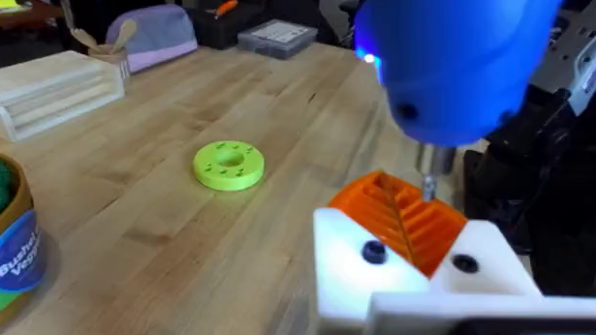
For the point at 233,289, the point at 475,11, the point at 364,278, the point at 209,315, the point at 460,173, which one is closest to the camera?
the point at 475,11

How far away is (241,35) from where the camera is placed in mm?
829

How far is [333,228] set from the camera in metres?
0.12

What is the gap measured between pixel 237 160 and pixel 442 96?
0.39 m

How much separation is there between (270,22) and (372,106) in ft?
1.43

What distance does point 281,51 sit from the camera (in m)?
0.81

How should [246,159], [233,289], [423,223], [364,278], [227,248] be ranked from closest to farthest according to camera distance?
[364,278]
[423,223]
[233,289]
[227,248]
[246,159]

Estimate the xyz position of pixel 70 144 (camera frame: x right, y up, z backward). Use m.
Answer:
(-0.305, 0.030, -0.470)

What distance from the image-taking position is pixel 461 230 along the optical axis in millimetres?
125

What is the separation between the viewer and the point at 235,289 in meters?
0.32

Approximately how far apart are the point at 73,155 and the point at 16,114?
98 mm

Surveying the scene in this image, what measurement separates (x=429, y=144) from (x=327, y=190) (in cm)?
35.1

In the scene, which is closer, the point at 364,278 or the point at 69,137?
the point at 364,278

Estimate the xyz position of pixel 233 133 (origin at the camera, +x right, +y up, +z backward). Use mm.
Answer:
(-99, 53, -540)

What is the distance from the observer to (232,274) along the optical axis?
1.095ft

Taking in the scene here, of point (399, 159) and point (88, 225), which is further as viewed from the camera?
point (399, 159)

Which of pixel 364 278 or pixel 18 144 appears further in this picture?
pixel 18 144

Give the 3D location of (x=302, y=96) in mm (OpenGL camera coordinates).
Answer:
(9, 136, -674)

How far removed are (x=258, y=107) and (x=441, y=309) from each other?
1.837ft

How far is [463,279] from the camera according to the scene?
0.10 meters

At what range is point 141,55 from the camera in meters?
0.67

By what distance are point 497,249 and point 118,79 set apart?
0.61 m

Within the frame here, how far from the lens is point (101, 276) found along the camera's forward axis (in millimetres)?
316
